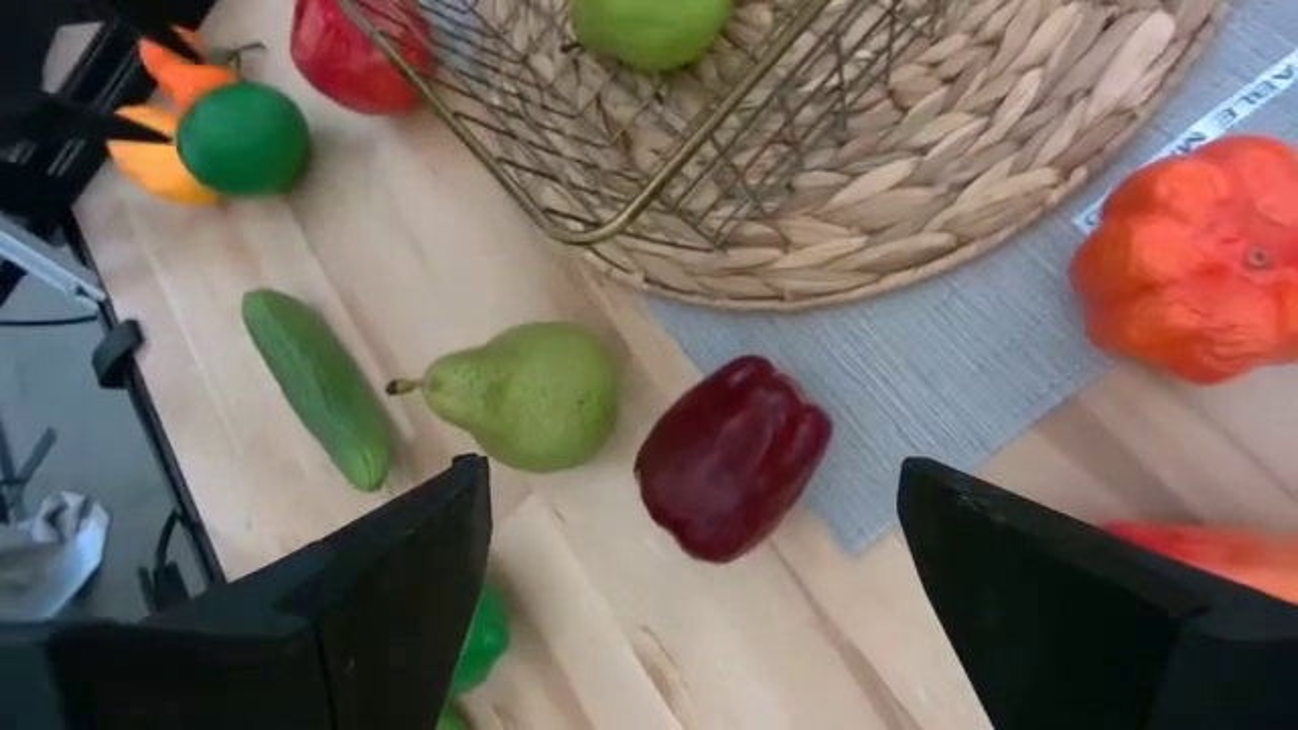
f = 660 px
Input: Before I do anything, I need to know how wide the dark red fruit seen at (735, 457) is. Answer in a sentence.
Output: I'd say 7.7 centimeters.
